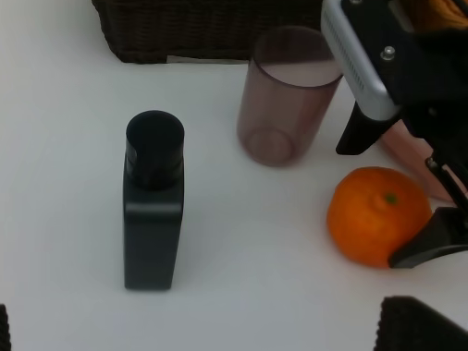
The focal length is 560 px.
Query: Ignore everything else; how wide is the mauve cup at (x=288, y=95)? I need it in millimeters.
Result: About 62 millimeters across.
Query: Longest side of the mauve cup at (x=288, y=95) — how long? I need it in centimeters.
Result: That's around 11.5 centimeters.
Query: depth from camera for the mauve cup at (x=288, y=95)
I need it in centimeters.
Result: I'd say 38.8 centimeters.
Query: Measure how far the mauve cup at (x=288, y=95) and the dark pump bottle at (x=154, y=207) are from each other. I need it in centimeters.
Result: They're about 14.7 centimeters apart.
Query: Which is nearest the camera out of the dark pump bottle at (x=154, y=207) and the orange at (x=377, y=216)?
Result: The dark pump bottle is nearer.
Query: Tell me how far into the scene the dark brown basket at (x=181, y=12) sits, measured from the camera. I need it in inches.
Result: Roughly 18.6 inches from the viewpoint.
